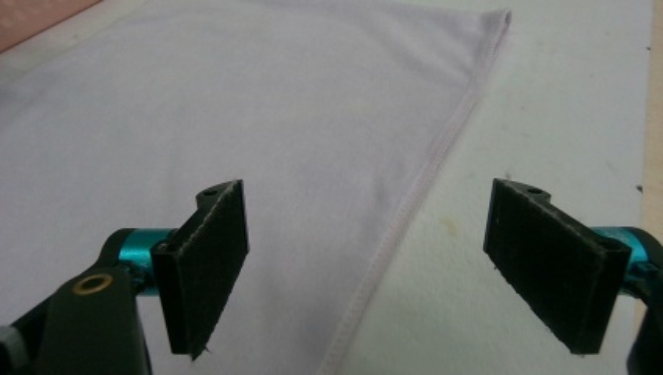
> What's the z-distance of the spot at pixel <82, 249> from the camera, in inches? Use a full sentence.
The spot at pixel <82, 249> sits 7.1 in from the camera.
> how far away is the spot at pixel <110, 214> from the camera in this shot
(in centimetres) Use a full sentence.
The spot at pixel <110, 214> lies at roughly 19.3 cm from the camera.
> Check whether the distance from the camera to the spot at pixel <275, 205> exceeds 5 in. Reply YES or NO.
YES
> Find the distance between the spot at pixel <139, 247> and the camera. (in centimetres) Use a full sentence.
The estimated depth of the spot at pixel <139, 247> from the camera is 7.4 cm.
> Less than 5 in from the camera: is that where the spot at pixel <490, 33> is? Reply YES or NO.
NO
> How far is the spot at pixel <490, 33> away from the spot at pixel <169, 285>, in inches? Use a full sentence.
The estimated distance from the spot at pixel <169, 285> to the spot at pixel <490, 33> is 10.9 in.
